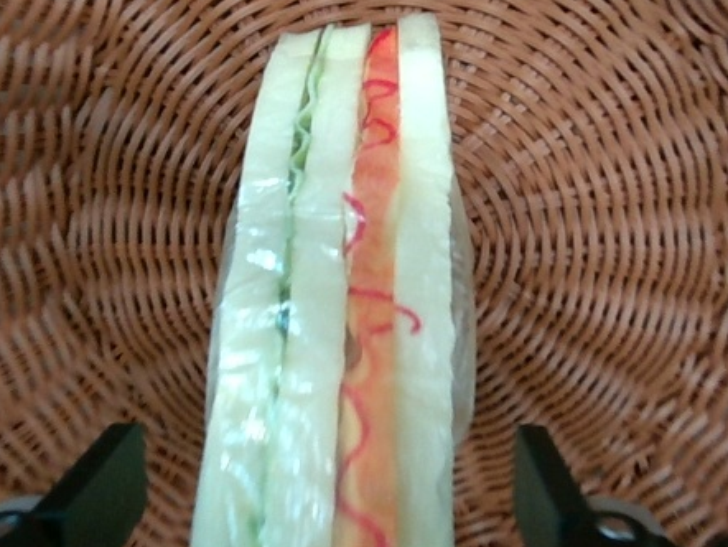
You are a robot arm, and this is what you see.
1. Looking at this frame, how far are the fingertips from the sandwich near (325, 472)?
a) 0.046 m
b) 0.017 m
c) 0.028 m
a)
